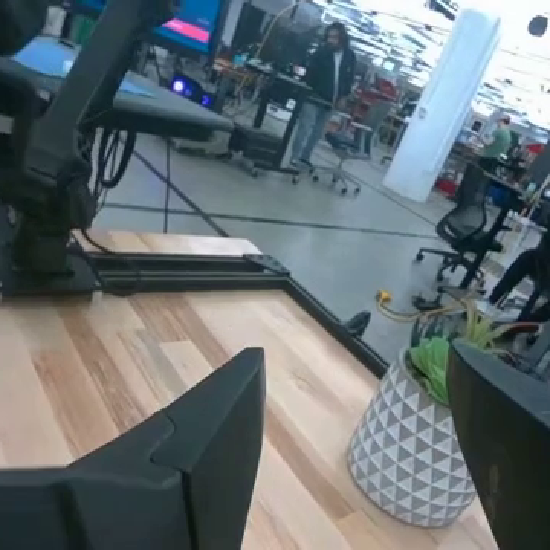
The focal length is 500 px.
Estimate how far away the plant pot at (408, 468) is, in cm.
45.9
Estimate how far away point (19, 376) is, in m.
0.444
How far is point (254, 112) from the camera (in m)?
5.132
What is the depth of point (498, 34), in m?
5.306
